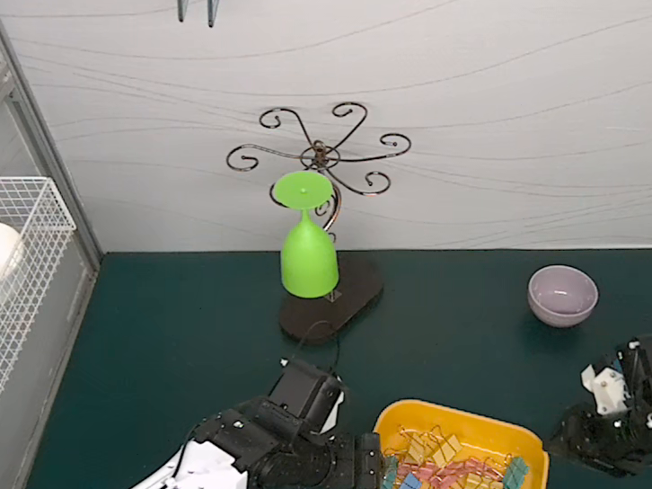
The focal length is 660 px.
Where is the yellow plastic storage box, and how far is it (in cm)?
(480, 477), 90.6 cm
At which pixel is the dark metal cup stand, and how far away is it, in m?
(361, 285), 1.183 m
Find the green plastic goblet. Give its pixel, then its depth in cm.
(310, 253), 91.4 cm
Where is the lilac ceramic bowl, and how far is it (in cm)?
(559, 294), 114.5 cm
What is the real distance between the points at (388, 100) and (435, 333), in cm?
39.7
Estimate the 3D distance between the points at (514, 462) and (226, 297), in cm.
57.1
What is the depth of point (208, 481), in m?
0.545
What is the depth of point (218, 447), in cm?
57.8
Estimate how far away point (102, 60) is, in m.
0.972
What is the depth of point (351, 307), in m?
1.143
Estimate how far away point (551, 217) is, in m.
1.216
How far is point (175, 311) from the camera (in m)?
1.157
